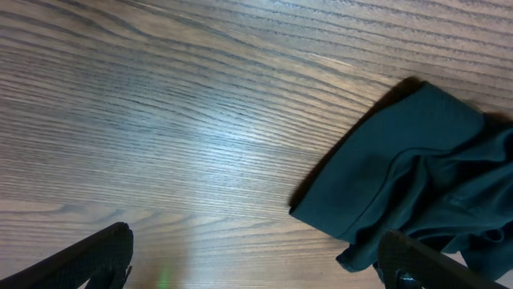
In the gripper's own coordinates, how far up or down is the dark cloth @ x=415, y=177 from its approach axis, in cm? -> down 5.0 centimeters
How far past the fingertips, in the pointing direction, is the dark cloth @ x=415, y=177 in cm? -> 11.7 centimeters
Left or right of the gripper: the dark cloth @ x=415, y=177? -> right
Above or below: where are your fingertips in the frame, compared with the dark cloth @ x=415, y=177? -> below
